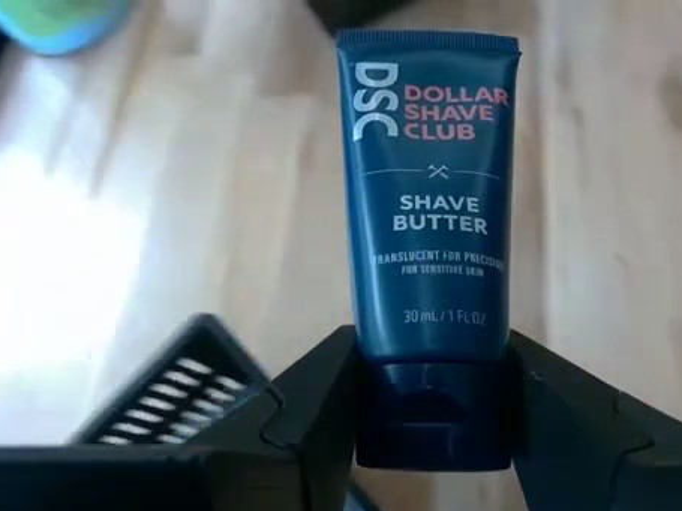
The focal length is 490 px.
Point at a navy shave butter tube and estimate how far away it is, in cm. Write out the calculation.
Position in the image: (427, 81)
Edge pixels: (349, 250), (508, 250)
Span in pixels = 508 − 349 = 159 px
Real span ≈ 3.3 cm
Depth = focal length × real span ÷ span in pixels = 490 × 3.3 ÷ 159 = 10.2 cm
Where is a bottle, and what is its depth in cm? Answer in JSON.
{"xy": [54, 27], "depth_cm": 34.1}
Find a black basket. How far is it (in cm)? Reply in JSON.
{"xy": [204, 376], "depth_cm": 19.7}
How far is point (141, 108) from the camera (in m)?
0.324
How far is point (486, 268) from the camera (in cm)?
9.6
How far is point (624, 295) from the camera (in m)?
0.205
